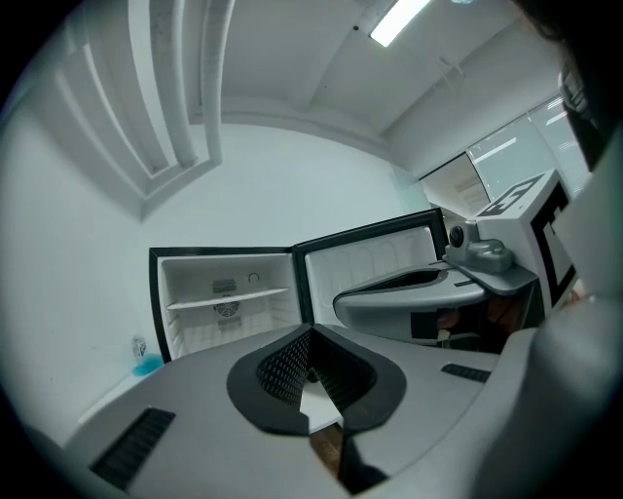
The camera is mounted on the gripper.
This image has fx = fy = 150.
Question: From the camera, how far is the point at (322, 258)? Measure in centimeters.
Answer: 42.4

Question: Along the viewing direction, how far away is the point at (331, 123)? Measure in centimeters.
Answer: 166.6

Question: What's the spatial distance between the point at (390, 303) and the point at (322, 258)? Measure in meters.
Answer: 0.346

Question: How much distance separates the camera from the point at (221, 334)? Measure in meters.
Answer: 0.458

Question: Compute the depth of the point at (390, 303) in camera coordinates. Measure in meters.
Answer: 0.079

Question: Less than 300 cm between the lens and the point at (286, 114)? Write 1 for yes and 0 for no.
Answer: 1

